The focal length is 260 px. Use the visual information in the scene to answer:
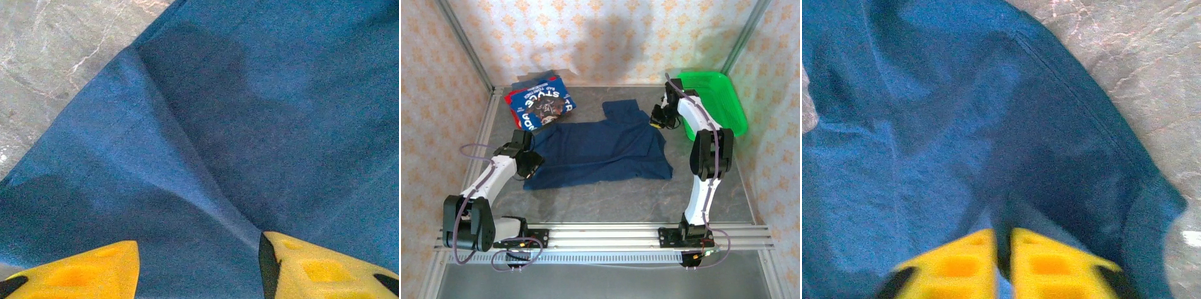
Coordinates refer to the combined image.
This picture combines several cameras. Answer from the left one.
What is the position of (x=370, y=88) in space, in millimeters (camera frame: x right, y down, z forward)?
(109, -39, 165)

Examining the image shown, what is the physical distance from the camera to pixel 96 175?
12.9cm

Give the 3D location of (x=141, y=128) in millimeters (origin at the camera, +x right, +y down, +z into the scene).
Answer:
(-29, -10, 125)

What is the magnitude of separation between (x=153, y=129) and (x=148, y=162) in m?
0.02

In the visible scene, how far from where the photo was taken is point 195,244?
15.6cm

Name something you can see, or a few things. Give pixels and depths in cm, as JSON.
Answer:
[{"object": "cloth", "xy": [185, 144], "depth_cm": 13.6}]

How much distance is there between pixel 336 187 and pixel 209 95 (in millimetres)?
114

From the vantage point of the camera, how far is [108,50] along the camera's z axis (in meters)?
0.12

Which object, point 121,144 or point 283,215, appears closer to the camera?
point 121,144

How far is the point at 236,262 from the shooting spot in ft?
0.55

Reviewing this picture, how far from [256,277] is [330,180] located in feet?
0.27

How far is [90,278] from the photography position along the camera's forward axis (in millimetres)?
69

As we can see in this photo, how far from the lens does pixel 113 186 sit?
133mm

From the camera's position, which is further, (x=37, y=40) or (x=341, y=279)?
(x=37, y=40)

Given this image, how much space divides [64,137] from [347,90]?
6.44 inches

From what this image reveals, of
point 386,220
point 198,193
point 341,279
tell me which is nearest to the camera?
point 341,279

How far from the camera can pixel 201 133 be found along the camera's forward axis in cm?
14.2

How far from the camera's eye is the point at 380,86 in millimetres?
166
